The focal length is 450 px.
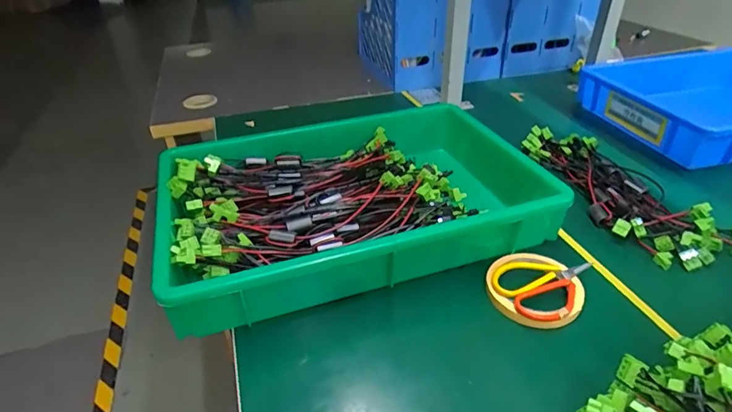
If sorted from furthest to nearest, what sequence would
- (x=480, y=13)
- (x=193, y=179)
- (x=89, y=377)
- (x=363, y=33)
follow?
1. (x=89, y=377)
2. (x=363, y=33)
3. (x=480, y=13)
4. (x=193, y=179)

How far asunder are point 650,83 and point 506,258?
0.71 m

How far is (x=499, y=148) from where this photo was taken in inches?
25.47

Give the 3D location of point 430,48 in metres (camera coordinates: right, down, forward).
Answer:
(0.141, -0.344, 0.983)

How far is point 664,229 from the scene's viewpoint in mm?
536

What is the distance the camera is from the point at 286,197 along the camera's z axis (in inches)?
21.49

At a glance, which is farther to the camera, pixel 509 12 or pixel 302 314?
pixel 509 12

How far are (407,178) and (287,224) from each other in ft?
0.58

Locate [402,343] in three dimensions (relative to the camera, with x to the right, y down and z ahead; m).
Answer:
(0.034, 0.130, 0.428)

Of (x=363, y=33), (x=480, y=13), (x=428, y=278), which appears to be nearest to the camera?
(x=428, y=278)

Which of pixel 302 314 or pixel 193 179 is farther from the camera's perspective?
pixel 193 179

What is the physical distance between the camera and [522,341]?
43.2cm

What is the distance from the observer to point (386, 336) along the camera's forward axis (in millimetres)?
432

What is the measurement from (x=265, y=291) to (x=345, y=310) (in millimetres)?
91

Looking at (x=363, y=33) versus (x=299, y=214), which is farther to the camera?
(x=363, y=33)

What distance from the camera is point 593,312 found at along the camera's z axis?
448mm

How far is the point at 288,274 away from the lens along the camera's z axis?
1.340 feet

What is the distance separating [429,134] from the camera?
73.3 cm

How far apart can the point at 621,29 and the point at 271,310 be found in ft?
4.36

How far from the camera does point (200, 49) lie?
5.540 ft

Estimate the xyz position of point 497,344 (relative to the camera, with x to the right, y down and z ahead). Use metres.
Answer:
(0.126, 0.132, 0.430)

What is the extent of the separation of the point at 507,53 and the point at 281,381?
908 millimetres

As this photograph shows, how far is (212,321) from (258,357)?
56 millimetres
